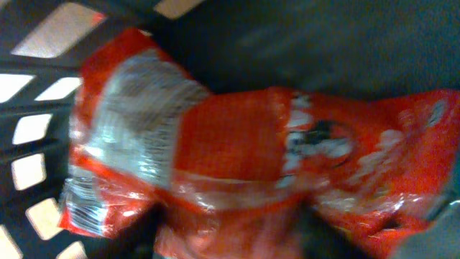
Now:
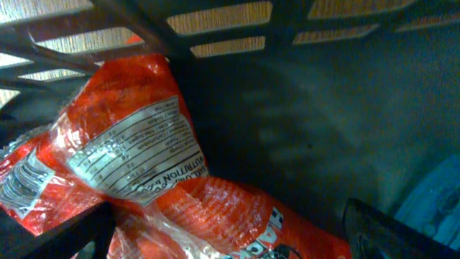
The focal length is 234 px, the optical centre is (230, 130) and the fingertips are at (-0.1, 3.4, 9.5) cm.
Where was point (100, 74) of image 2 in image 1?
[86, 69]
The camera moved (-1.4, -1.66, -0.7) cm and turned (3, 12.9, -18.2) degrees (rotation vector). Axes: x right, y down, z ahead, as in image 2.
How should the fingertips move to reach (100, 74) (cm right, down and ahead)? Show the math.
Match in image 1: (86, 69)
Lens distortion: small
Without the rotation = (86, 69) rotated by (-3, -12.9, 18.2) degrees = (36, 15)
Disparity in x = 36 − 100 = -64 px
Pixels from centre = 36 − 230 = -194 px
Depth = (focal length × move right − pixels from centre × move ahead) / disparity = (234 × (-1.4) − (-194) × (-0.7)) / (-64) = (-327.6 − 135.8) / (-64) = -463.4 / (-64) = 7.2 cm
Right of the camera = (x − centre x) × depth / focal length = (100 − 230) × 7.2 / 234 = -4.0 cm
Down from the camera = (y − centre y) × depth / focal length = (74 − 130) × 7.2 / 234 = -1.7 cm
Offset = (right, down, depth) − fingertips = (-4.0, -1.7, 7.2) − (-0.1, 3.4, 9.5) = (-3.9, -5.1, -2.3) cm
If I closed now, would that point be between the fingertips? no
